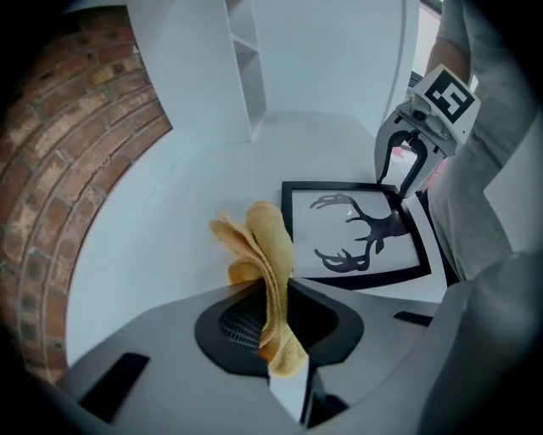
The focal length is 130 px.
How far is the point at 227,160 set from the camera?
0.260 meters

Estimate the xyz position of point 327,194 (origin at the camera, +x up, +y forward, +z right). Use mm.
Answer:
(32, 175, 81)

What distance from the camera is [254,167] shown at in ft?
0.762

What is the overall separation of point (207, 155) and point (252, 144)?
0.119 m

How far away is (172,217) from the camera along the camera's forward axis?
187 millimetres

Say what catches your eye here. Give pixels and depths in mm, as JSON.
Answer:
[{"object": "yellow cloth", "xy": [265, 241], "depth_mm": 101}]

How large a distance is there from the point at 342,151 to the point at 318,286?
0.279 meters

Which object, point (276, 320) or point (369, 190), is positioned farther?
point (369, 190)

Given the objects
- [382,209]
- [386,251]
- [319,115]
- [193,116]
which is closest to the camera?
[386,251]

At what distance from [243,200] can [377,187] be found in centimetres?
21.8

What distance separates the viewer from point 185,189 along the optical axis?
0.736 ft

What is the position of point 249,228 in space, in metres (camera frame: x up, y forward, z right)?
(-0.010, 0.106, -0.019)

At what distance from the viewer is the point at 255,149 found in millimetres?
274

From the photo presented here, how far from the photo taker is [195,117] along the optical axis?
0.815ft

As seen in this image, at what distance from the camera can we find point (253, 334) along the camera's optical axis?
7.3cm

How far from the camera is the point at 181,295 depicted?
0.121 meters

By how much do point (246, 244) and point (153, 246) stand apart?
17.7cm

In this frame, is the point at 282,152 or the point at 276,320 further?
the point at 282,152
